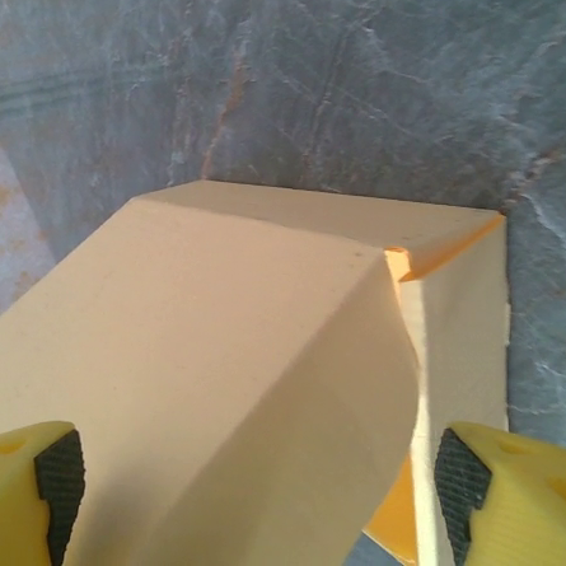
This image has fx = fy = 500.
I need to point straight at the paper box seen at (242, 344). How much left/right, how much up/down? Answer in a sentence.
You point straight at the paper box after moving 0.1 inches to the left and 0.3 inches up.
